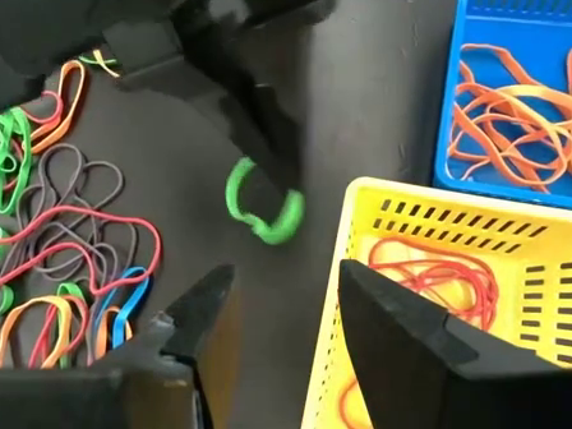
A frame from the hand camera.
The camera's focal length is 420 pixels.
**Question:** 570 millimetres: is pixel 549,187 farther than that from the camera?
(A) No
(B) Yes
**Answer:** A

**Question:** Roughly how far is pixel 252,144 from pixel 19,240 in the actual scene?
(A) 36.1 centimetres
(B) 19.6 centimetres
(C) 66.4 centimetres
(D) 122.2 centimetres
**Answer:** B

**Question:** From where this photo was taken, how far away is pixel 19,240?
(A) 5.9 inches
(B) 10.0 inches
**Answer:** B

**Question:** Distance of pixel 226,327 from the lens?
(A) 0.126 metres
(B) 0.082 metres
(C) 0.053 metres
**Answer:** B

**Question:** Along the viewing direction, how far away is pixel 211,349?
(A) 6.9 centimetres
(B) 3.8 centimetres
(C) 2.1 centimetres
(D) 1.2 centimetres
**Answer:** A

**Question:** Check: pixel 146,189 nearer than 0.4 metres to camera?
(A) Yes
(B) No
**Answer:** A

